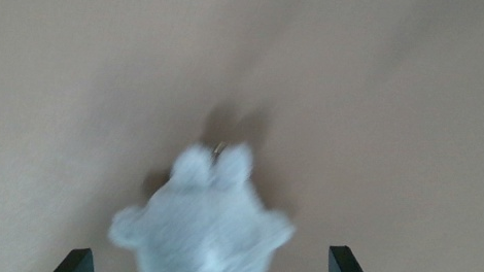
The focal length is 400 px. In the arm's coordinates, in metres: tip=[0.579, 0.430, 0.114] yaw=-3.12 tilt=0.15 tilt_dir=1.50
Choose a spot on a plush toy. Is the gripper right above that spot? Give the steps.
Plush toy: pixel (205, 238)
Going straight down, the gripper lands at: (220, 175)
Error right in the image ~ -0.008 m
Error up in the image ~ -0.024 m
Image right, in the arm's axes = (cos(yaw), sin(yaw)) = (cos(-3.12), sin(-3.12)) = (-1.000, -0.022)
Image up, in the arm's axes = (-sin(yaw), cos(yaw)) = (0.022, -1.000)
Move = error right * image right + error up * image up = -0.008 * (-1.000, -0.022) + (-0.024) * (0.022, -1.000) = (0.007, 0.024) m
Goal = tip + move = (0.579, 0.430) + (0.007, 0.024) = (0.586, 0.454) m
Length of the move = sqrt(0.007**2 + 0.024**2) = 0.025 m
Lined up (within 0.02 m)? 0.025 >= 0.02, so no
